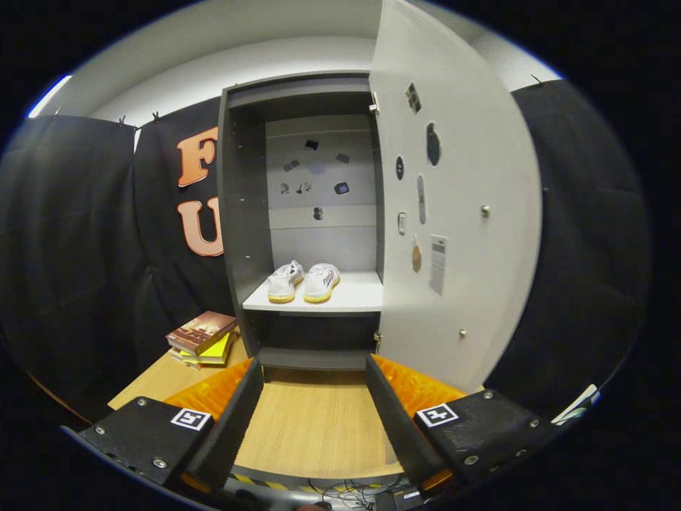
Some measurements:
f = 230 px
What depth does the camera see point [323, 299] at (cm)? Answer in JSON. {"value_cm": 51.8}
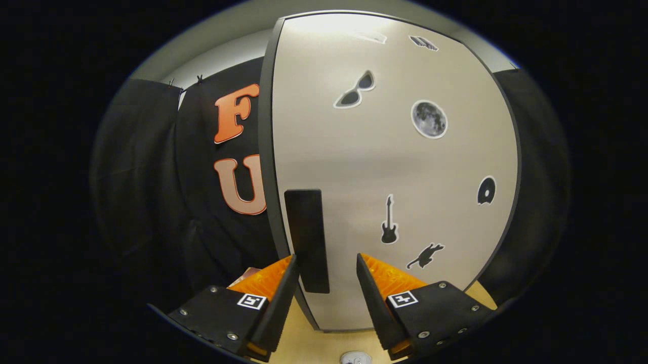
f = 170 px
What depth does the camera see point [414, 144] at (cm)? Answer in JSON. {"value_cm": 14.0}
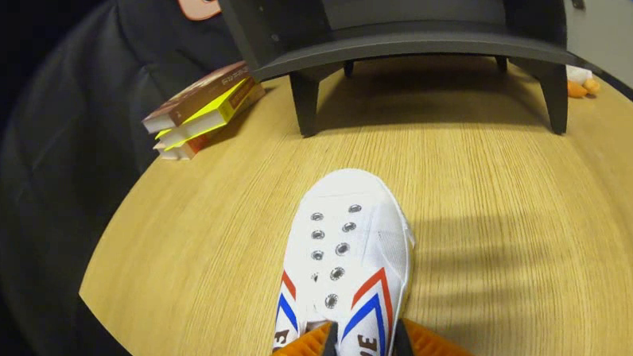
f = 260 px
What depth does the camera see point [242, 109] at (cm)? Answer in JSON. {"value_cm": 48.9}
